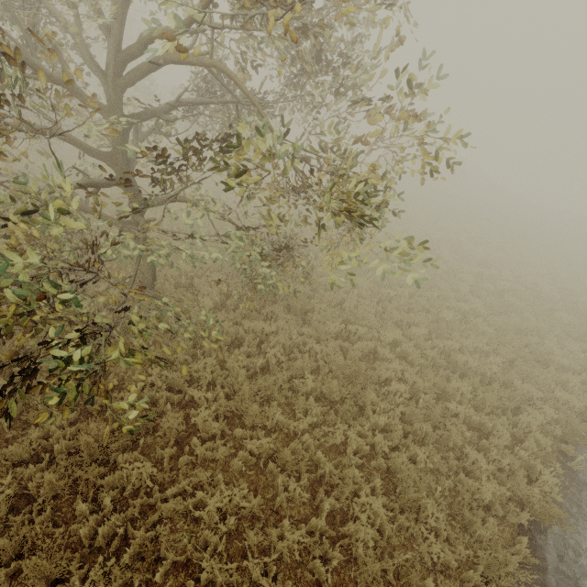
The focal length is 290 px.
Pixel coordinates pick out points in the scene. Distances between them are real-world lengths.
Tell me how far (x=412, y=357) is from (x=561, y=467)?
12.9 feet

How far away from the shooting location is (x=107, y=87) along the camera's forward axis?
5578mm

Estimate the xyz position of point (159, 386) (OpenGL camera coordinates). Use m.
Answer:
(-2.86, -1.98, -6.24)

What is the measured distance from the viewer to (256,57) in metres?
5.34

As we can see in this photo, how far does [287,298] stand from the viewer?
9.93 meters

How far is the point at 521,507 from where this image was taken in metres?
5.85

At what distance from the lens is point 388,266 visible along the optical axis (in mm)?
3781

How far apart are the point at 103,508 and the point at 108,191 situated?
1289cm

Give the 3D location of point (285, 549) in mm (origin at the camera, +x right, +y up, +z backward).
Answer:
(-114, -3733, -4273)

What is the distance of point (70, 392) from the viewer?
3100 mm

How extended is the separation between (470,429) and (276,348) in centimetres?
515

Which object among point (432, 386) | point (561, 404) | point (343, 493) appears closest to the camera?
point (343, 493)

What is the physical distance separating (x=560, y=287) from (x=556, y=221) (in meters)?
18.1

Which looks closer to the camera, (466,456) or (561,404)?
(466,456)

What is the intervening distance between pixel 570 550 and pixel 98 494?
332 inches

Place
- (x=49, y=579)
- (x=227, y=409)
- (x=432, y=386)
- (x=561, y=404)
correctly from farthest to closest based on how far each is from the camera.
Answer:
(x=561, y=404) > (x=432, y=386) > (x=227, y=409) > (x=49, y=579)

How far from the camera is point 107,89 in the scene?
18.4 feet

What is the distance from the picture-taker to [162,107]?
625 centimetres

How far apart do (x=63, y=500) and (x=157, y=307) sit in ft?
15.4

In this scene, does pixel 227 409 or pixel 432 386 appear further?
pixel 432 386

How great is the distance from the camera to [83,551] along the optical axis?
4.10 metres

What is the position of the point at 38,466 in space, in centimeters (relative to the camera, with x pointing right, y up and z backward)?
(-399, -270, -458)

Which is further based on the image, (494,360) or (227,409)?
(494,360)
